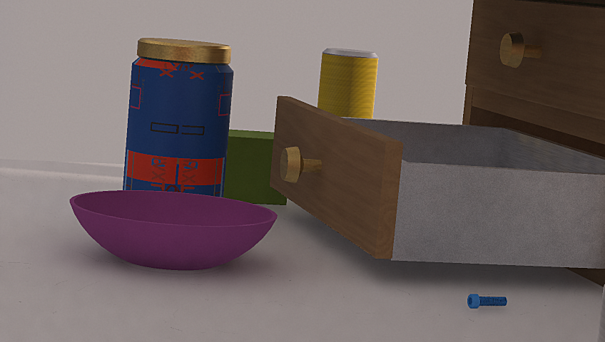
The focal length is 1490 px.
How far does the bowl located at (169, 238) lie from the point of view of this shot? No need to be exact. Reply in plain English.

In camera coordinates, the bowl located at (169, 238) has a depth of 94 centimetres.

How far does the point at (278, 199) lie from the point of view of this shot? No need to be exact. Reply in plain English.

In camera coordinates, the point at (278, 199) has a depth of 129 centimetres.

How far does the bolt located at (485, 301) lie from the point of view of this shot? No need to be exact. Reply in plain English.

In camera coordinates, the bolt located at (485, 301) has a depth of 94 centimetres.

